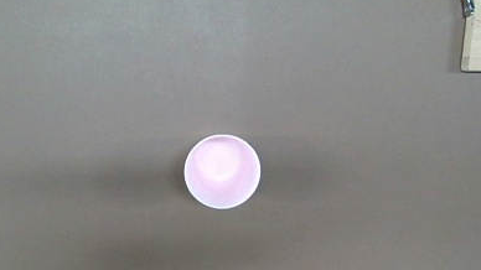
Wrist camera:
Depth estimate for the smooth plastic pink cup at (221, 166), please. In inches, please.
Approx. 22.1in.
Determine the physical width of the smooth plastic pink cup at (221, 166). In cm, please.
Approx. 8.4cm.
